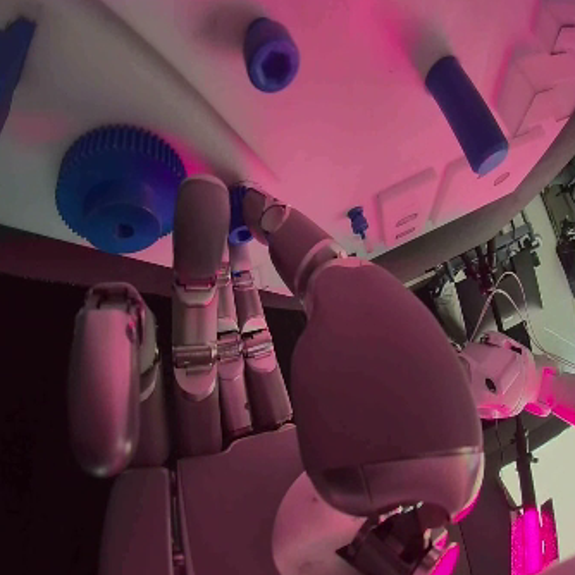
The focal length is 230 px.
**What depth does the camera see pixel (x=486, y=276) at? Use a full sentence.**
Relative to the camera, pixel (x=486, y=276) sits at a depth of 25.8 in.

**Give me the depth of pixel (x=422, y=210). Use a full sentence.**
From where the picture was taken, pixel (x=422, y=210) is about 7.9 in away.

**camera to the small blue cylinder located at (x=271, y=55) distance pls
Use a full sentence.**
The distance from the camera to the small blue cylinder located at (x=271, y=55) is 1.7 in.

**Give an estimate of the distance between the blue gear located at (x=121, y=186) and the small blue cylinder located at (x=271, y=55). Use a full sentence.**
The distance separating the blue gear located at (x=121, y=186) and the small blue cylinder located at (x=271, y=55) is roughly 2.6 in.

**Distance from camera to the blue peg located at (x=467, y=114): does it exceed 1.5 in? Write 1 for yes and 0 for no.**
1

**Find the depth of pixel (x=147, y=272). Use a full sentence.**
The z-distance from the camera to pixel (x=147, y=272) is 7.2 in.

